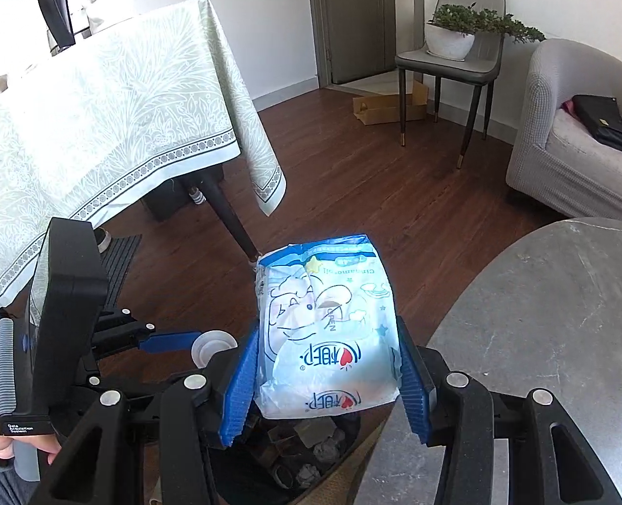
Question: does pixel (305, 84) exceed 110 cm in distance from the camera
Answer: yes

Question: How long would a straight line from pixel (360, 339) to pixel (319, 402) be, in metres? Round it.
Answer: 0.03 m

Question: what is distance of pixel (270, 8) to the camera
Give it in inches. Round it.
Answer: 57 in

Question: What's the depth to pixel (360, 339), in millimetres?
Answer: 104 mm

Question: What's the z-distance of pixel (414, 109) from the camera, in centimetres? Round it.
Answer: 142 cm

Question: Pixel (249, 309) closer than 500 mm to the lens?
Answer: no

